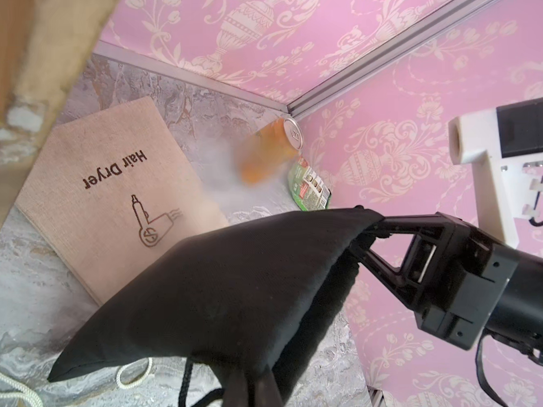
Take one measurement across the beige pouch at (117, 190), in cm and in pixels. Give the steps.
Actual span ~ 20.2 cm
Endpoints: (44, 237), (181, 150)
Span in pixels = sqrt((181 - 44)**2 + (237 - 150)**2) = 162 px
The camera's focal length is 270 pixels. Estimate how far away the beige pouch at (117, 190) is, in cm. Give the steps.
Depth = focal length * actual span / span in pixels = 270 * 20.2 / 162 = 33.7 cm
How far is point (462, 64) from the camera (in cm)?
53.2
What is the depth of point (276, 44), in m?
0.492
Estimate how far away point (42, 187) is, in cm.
27.3
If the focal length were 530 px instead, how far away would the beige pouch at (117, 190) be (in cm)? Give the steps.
Depth = focal length * actual span / span in pixels = 530 * 20.2 / 162 = 66.1 cm
